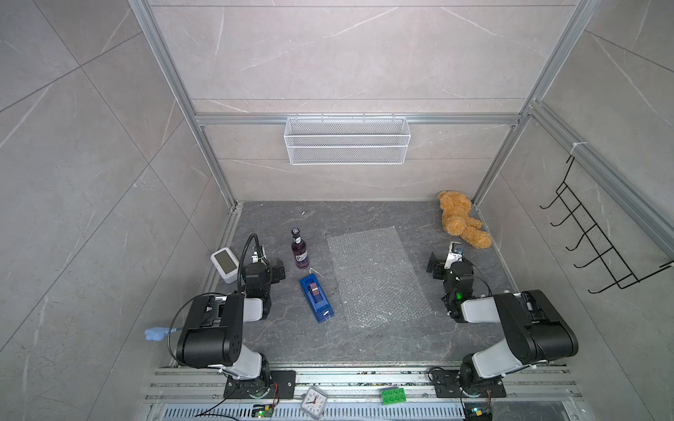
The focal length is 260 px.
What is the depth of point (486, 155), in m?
1.080
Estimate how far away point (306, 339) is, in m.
0.837
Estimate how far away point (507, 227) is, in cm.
109.4
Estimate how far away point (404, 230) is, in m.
1.128
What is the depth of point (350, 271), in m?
0.990
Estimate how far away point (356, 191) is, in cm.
123.0
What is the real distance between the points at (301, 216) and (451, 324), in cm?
74.7
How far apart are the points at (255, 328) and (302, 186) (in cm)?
64.8
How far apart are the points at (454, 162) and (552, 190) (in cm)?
36.8
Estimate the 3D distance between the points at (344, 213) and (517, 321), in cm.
81.8
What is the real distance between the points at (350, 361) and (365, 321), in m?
0.131
